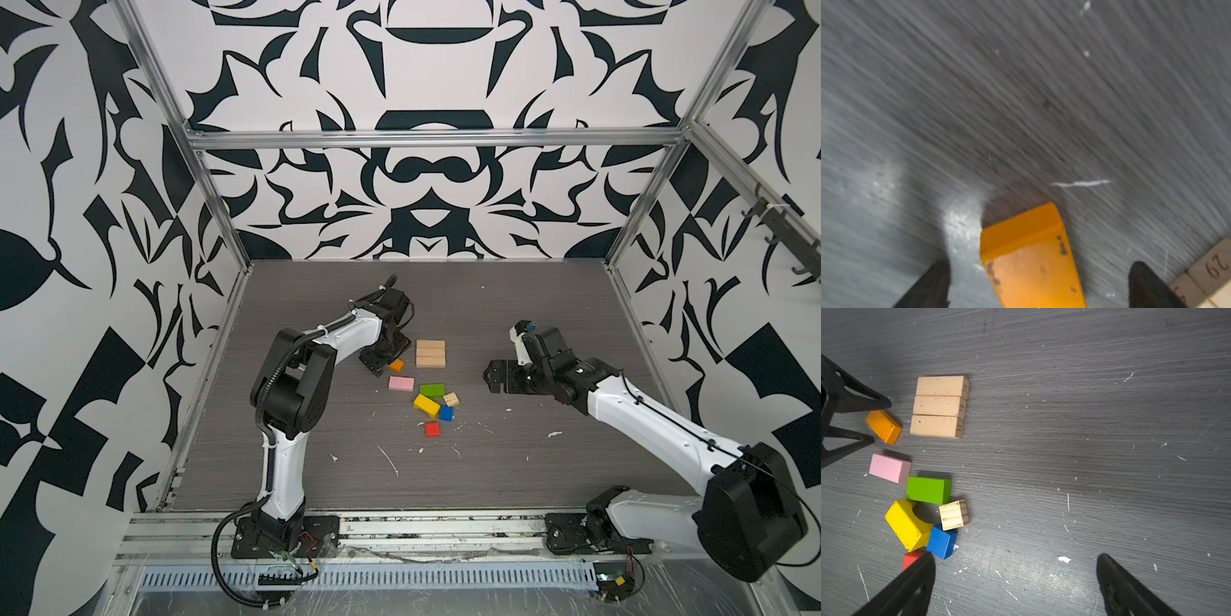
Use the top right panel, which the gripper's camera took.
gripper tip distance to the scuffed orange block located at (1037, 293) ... 0.5 cm
